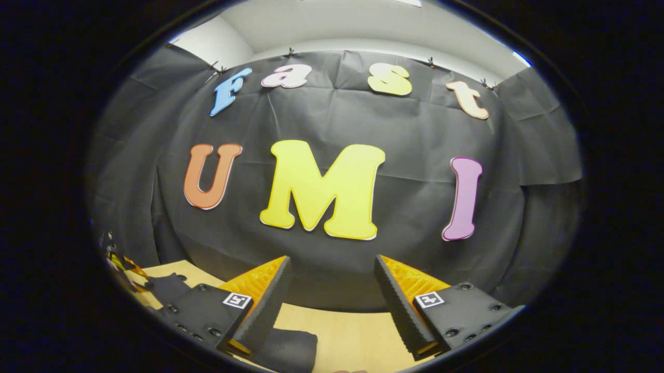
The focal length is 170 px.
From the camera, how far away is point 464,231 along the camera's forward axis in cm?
39.9

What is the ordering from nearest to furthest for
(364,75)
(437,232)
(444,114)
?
(437,232)
(444,114)
(364,75)

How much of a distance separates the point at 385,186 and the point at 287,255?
36.7 cm

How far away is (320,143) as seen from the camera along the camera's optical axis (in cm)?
50.0

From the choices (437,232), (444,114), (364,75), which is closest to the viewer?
(437,232)

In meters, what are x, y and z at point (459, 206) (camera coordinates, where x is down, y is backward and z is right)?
(0.056, -0.408, 0.398)

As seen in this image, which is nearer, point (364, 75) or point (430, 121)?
point (430, 121)

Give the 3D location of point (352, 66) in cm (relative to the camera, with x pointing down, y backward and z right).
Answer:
(-67.5, -57.4, 9.3)

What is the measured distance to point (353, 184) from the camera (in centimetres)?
46.0

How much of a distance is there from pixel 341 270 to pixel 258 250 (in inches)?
10.55

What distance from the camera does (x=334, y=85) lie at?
56.8 centimetres

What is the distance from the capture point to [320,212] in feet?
1.497

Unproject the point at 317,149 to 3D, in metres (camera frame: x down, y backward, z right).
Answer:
(-0.145, -0.497, -0.049)

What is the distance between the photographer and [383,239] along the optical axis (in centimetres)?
42.5

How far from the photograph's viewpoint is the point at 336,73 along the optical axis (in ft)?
1.896

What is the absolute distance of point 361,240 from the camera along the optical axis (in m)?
0.432

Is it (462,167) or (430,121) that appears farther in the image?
(430,121)

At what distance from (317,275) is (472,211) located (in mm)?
546

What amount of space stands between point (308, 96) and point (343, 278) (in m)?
0.737

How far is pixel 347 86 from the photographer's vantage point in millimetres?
562

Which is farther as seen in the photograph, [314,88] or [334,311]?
[314,88]

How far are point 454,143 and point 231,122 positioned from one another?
885 mm

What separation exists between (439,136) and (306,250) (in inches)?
24.03
